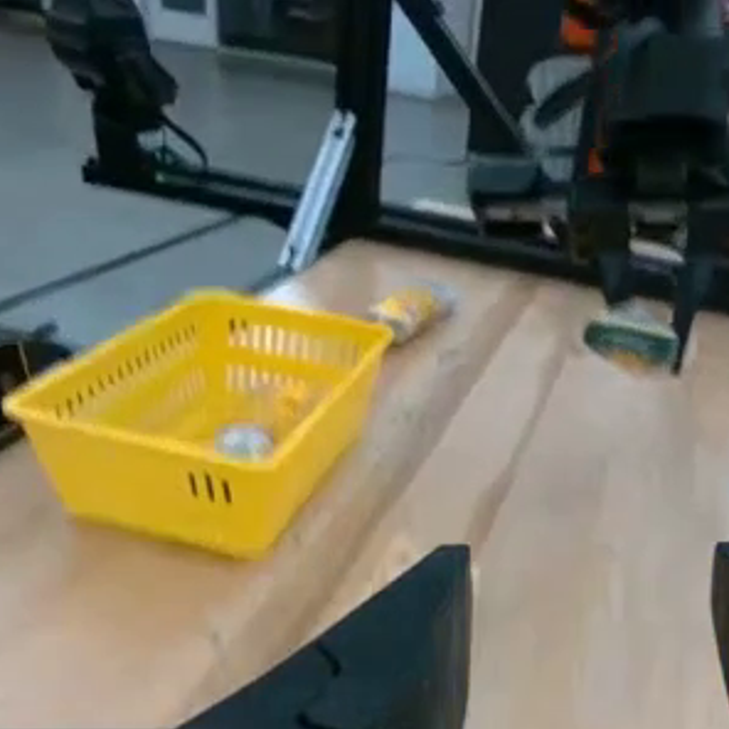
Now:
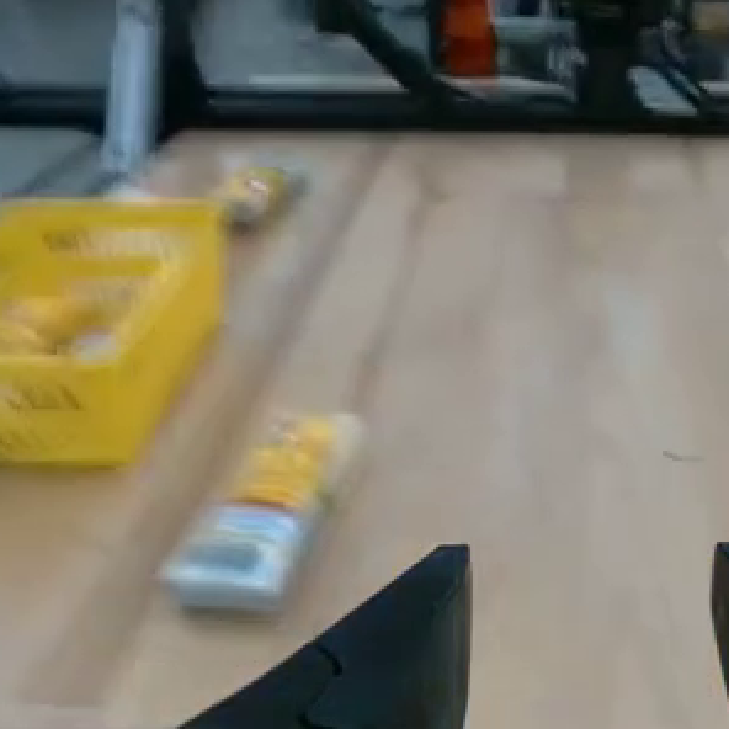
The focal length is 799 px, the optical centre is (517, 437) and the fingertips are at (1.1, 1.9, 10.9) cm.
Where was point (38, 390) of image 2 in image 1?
[196, 476]
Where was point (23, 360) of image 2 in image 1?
[189, 445]
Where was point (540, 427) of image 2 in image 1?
[646, 609]
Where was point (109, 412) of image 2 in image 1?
[252, 508]
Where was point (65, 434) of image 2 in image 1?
[210, 522]
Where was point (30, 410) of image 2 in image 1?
[186, 493]
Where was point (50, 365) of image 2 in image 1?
[211, 455]
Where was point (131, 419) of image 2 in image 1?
[269, 519]
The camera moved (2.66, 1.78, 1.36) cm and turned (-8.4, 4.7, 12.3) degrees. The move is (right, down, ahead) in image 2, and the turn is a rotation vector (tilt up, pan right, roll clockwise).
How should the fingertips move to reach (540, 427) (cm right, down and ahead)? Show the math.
Same point in image 1: (646, 609)
Lens distortion: small
Corrected for the turn = (646, 609) rotated by (8.4, -4.7, -12.3) degrees = (598, 466)
Disparity in x = 598 − 540 = 58 px
Pixels from centre = 598 − 517 = 81 px
Depth = (focal length × move right − pixels from centre × move ahead) ÷ disparity = (799 × 2.66 − 81 × 1.36) ÷ 58 = (2125.34 − 110.16) ÷ 58 = 2015.18 ÷ 58 = 34.7 cm
Right of the camera = (x − centre x) × depth ÷ focal length = (540 − 517) × 34.7 ÷ 799 = 1.0 cm
Down from the camera = (y − centre y) × depth ÷ focal length = (427 − 437) × 34.7 ÷ 799 = -0.4 cm
From the fingertips = (right, down, depth) − fingertips = (1.0, -0.4, 34.7) − (1.1, 1.9, 10.9) = (-0.1, -2.3, 23.8) cm
Between the fingers? no
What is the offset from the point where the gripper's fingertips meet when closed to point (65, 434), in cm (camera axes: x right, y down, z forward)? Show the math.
Same point in image 1: (210, 522)
Lens distortion: small
Corrected for the turn = (210, 522) rotated by (8.4, -4.7, -12.3) degrees = (150, 478)
Disparity in x = 150 − 65 = 85 px
Pixels from centre = 150 − 517 = -367 px
Depth = (focal length × move right − pixels from centre × move ahead) ÷ disparity = (799 × 2.66 − (-367) × 1.36) ÷ 85 = (2125.34 − (-499.12)) ÷ 85 = 2624.46 ÷ 85 = 30.9 cm
Right of the camera = (x − centre x) × depth ÷ focal length = (65 − 517) × 30.9 ÷ 799 = -17.5 cm
Down from the camera = (y − centre y) × depth ÷ focal length = (434 − 437) × 30.9 ÷ 799 = -0.1 cm
From the fingertips = (right, down, depth) − fingertips = (-17.5, -0.1, 30.9) − (1.1, 1.9, 10.9) = (-18.6, -2.0, 20.0) cm
Between the fingers? no
